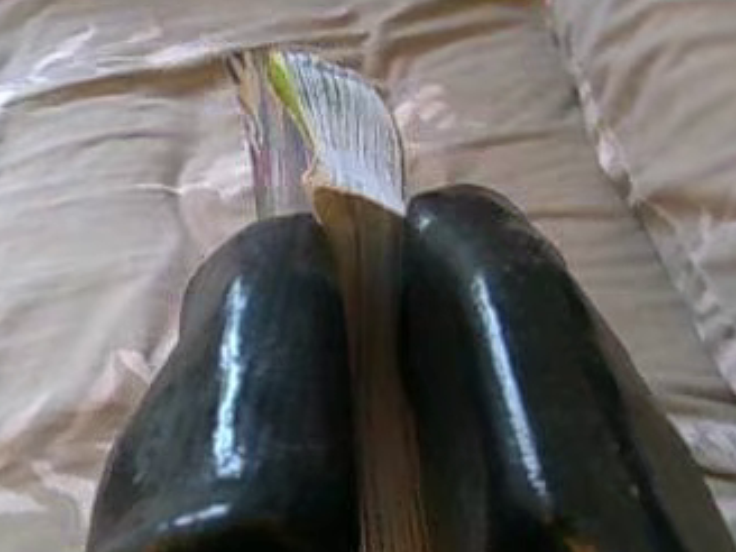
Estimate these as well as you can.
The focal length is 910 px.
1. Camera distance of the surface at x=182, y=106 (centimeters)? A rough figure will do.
about 65 cm
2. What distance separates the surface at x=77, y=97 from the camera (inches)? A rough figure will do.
about 26 in
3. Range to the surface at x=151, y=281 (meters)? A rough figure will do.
about 0.52 m
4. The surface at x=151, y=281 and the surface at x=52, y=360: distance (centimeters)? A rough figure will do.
about 7 cm
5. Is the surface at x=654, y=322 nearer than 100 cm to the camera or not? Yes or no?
yes
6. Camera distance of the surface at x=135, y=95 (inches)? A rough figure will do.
about 26 in
